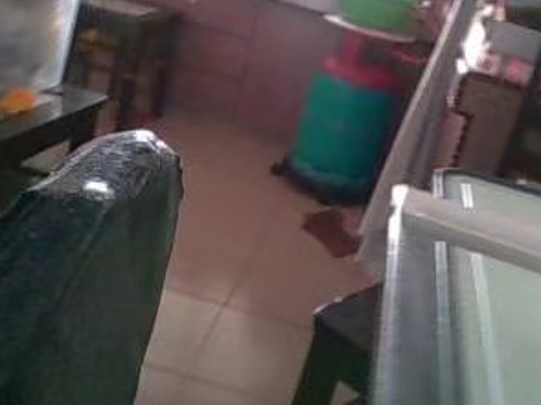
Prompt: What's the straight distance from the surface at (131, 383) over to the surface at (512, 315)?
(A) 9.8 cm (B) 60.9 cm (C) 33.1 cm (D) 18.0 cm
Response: C

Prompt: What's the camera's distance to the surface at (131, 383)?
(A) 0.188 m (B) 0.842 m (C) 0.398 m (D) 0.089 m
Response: D

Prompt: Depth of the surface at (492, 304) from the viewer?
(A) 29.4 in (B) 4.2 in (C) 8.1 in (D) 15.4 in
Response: D

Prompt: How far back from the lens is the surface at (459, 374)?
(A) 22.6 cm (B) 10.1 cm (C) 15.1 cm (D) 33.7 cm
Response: D

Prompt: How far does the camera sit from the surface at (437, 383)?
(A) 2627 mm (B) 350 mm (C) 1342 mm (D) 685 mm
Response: B

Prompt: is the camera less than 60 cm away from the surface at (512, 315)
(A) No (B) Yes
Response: B

